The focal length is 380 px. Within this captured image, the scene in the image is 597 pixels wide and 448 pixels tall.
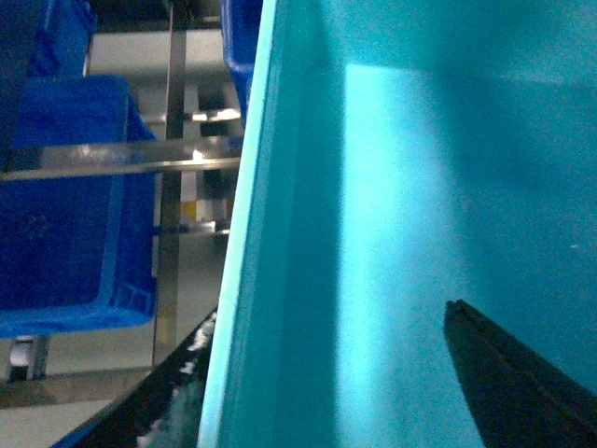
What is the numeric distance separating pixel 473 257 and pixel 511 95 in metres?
0.122

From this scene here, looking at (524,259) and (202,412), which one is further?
(524,259)

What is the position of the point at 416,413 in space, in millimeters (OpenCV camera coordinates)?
(49, 79, 165)

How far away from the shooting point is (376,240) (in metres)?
0.195

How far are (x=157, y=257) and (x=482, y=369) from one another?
0.570 metres

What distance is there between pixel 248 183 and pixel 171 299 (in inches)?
21.40

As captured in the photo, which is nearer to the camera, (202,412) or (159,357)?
(202,412)

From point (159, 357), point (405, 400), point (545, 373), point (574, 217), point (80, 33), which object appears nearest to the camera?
point (545, 373)

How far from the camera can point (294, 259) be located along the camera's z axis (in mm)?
210

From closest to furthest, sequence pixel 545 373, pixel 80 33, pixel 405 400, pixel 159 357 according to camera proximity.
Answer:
pixel 545 373 → pixel 405 400 → pixel 159 357 → pixel 80 33

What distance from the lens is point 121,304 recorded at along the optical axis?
45.0cm

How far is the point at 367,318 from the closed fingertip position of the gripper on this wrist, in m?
0.092

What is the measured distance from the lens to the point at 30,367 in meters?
0.575

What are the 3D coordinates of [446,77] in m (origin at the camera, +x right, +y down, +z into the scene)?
(0.091, -0.100, 0.241)

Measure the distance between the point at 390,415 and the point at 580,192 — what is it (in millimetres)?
175

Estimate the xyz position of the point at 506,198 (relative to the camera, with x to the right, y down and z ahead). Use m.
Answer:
(0.109, -0.019, 0.203)

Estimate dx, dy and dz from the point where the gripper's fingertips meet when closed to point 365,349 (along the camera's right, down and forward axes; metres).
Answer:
(0.020, 0.033, 0.080)

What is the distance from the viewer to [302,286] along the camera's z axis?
201 millimetres

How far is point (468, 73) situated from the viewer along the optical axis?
241mm

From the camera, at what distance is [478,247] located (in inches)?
7.63

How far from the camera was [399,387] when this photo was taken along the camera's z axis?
6.80 inches

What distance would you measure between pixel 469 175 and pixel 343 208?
2.80 inches

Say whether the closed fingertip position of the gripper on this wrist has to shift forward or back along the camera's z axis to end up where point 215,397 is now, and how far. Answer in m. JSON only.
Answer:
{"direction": "back", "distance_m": 0.028}

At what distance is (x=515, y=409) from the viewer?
7.3 cm

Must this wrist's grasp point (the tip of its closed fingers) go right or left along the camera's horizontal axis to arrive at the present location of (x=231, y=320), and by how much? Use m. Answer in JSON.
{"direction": "left", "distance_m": 0.023}

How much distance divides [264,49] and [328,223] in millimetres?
104

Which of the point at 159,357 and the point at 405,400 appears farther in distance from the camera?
the point at 159,357
